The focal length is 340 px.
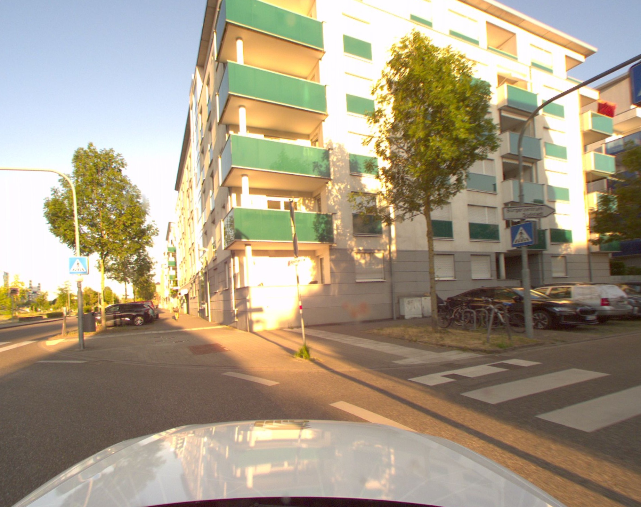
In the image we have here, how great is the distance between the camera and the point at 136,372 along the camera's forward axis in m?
6.53

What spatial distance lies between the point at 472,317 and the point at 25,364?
43.5 ft

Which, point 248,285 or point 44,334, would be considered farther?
point 44,334

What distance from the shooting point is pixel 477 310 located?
1162 cm

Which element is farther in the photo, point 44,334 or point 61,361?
point 44,334

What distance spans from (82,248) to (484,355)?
1670 cm

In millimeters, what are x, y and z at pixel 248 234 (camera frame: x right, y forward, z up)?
(-2847, 12840, 719)

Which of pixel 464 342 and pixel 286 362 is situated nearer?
pixel 286 362

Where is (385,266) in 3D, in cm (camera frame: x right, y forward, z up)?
(301, 1681, -68)

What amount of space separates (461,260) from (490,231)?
3.03 meters

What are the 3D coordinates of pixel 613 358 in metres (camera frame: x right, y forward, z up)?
(5.71, 7.30, -2.08)

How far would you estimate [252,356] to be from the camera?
7959 millimetres

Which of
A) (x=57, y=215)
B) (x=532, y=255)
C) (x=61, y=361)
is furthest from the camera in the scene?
(x=532, y=255)

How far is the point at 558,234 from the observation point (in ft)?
80.3

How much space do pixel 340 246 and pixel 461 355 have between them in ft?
28.1

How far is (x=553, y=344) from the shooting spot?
8952mm

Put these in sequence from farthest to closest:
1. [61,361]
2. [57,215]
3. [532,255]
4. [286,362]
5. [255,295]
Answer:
[532,255], [57,215], [255,295], [61,361], [286,362]

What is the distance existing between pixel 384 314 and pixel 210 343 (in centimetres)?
893

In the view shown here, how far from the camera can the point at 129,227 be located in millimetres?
17921

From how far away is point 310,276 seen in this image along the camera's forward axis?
638 inches

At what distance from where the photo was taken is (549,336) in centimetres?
994

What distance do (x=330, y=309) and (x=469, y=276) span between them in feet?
30.0

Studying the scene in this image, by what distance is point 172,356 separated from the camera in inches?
325
